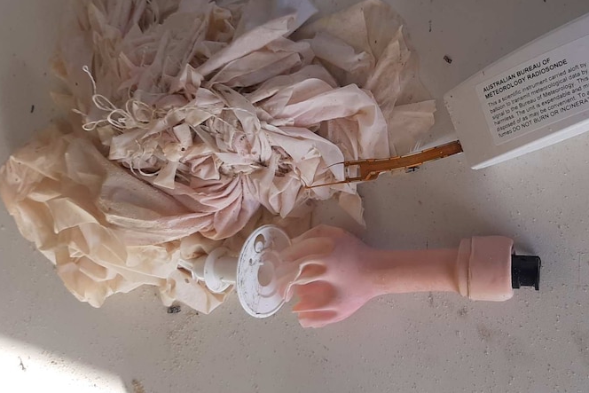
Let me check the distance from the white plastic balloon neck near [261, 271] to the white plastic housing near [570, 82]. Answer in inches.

roughly 9.8 inches

